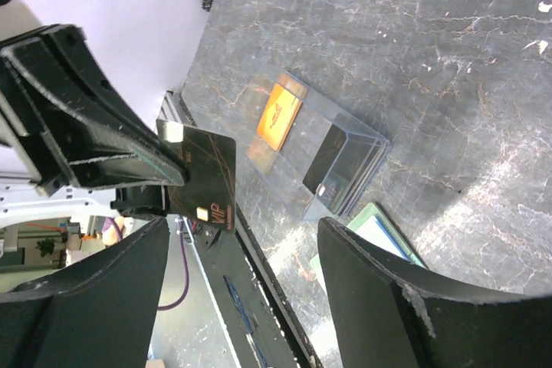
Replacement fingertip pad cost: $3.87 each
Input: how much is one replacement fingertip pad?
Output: One replacement fingertip pad is $3.87.
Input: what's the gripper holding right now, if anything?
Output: It's holding a black card with VIP printed on it.
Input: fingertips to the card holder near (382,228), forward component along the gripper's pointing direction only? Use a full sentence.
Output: Only counting the approach direction, the card holder near (382,228) is forward of the fingertip plane by 0.076 m.
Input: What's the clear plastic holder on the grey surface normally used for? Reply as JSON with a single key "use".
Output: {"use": "storing and organizing small flat items such as cards"}
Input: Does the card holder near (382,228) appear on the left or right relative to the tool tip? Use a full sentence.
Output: Relative to my fingers, the card holder near (382,228) is on my right.
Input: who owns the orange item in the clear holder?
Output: Can't tell who owns it from the photo.
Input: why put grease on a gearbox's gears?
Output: Grease cuts friction and wear between the gear teeth.
